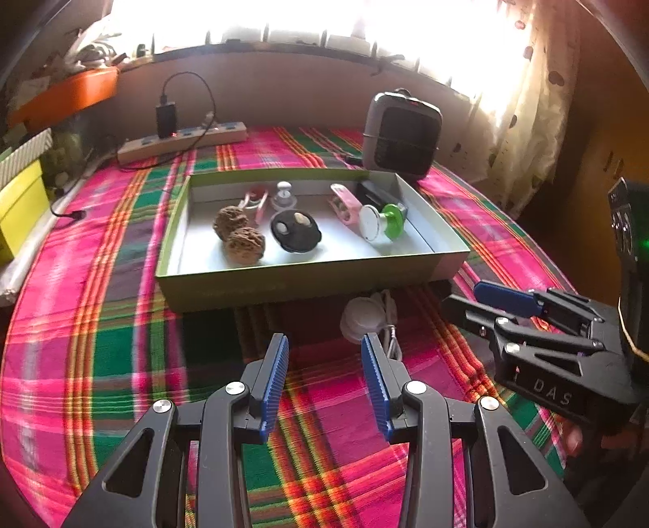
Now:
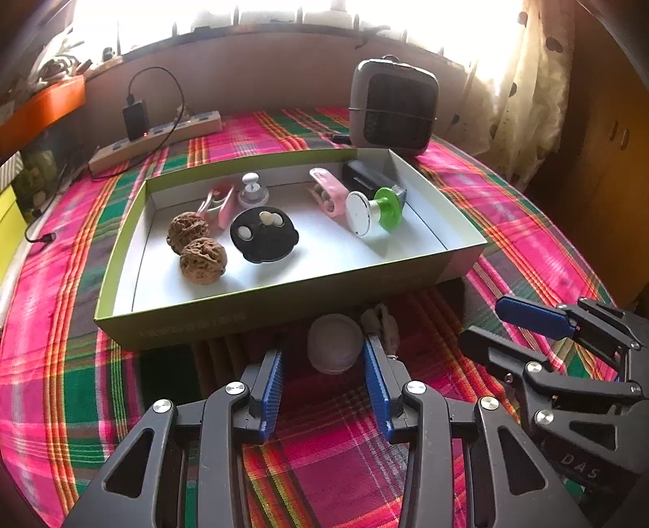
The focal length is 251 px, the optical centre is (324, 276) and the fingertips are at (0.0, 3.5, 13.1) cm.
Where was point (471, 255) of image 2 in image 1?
[456, 260]
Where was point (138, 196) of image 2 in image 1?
[184, 188]
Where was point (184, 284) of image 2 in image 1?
[228, 262]
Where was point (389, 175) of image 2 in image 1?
[394, 195]
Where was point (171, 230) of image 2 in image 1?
[219, 218]
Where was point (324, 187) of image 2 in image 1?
[342, 199]
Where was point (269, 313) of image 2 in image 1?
[303, 287]
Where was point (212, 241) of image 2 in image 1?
[256, 231]
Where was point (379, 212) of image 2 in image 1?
[386, 223]
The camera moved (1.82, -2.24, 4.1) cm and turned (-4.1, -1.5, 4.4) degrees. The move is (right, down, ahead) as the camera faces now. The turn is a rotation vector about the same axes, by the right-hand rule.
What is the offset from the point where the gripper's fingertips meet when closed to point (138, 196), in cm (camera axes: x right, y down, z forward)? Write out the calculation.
Match in image 1: (184, 188)
Lens distortion: too large to triangulate
Depth ≈ 15.2 cm
Right of the camera ≈ -14.8 cm
Down from the camera ≈ -6.3 cm
Offset = (right, down, depth) − fingertips = (-14.8, -6.3, 15.2) − (0.0, 3.5, 13.1) = (-14.8, -9.8, 2.1) cm
Would the fingertips close on that exact spot? no
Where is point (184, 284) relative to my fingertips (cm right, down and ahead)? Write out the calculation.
Match in image 1: (228, 262)
Lens distortion: too large to triangulate
Depth ≈ 14.3 cm
Right of the camera ≈ -9.0 cm
Down from the camera ≈ 0.5 cm
Offset = (right, down, depth) − fingertips = (-9.0, 0.5, 14.3) − (0.0, 3.5, 13.1) = (-9.0, -3.0, 1.2) cm
Would the fingertips close on that exact spot? no
